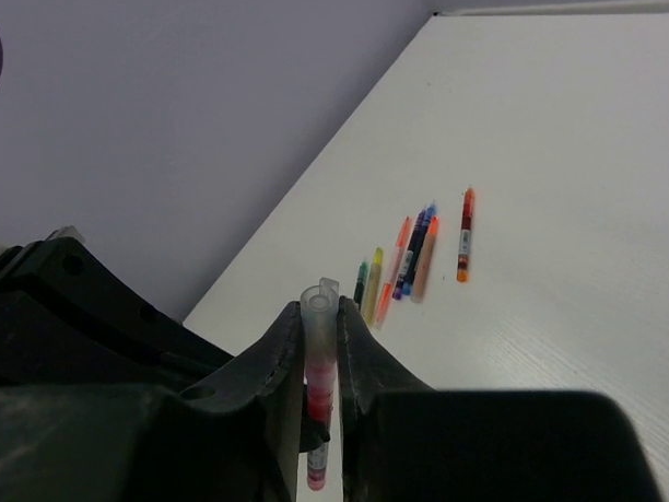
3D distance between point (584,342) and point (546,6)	464 mm
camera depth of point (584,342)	332 mm
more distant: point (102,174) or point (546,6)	Point (102,174)
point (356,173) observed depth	655 mm
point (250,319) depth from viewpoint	635 mm
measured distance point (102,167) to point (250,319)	317 mm
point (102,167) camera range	642 mm
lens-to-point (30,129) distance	585 mm
